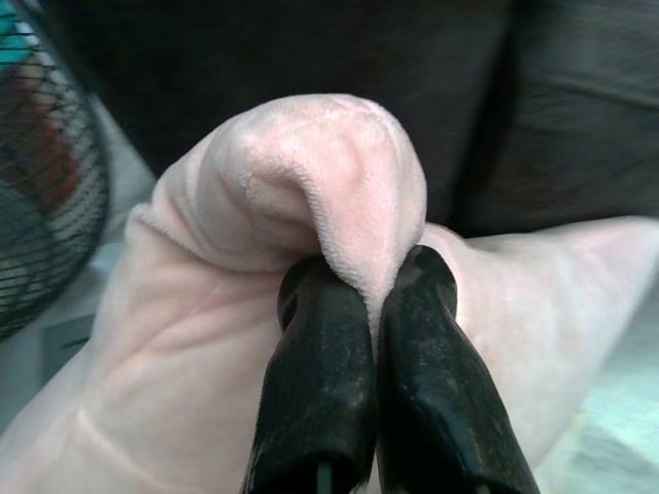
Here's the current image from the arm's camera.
i need the depth for the pink pillow @ (310, 206)
Roughly is fine.
=> approx. 8cm
Pixel (270, 247) vs pixel (555, 104): is the first one farther from the camera? Write 1 for yes and 0 for no.
=> 0
Find the depth of pixel (541, 152). Roughly is fine.
=> approx. 23cm
Give me the range from the camera to pixel (605, 137). Roughly is fine.
=> approx. 22cm
I need the depth offset of pixel (28, 452) relative to pixel (315, 225), please. Roughly is fine.
=> approx. 6cm
Guess how far pixel (228, 246) is from the lens. Roughly is fine.
=> approx. 11cm
